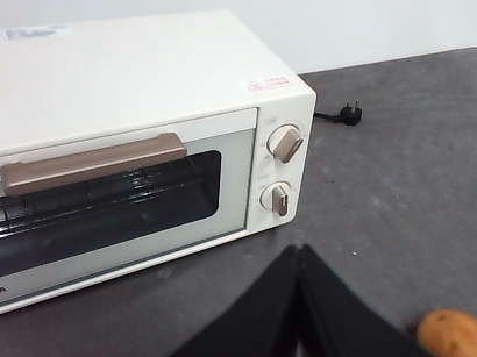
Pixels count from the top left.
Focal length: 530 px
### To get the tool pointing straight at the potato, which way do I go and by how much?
15.0cm to the right and 25.5cm down to line up with the potato.

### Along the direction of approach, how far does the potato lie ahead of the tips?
I'd say 29.1cm.

